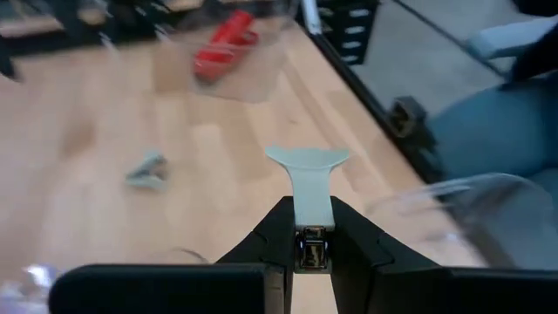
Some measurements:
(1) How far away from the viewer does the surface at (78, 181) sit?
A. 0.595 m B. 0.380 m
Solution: B
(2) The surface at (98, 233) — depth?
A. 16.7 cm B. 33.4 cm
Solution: B
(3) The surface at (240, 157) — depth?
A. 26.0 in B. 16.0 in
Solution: B
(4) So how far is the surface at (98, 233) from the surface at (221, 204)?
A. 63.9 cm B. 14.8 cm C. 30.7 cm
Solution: B
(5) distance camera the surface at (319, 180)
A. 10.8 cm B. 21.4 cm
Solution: A
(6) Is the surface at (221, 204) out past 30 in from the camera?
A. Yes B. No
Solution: B
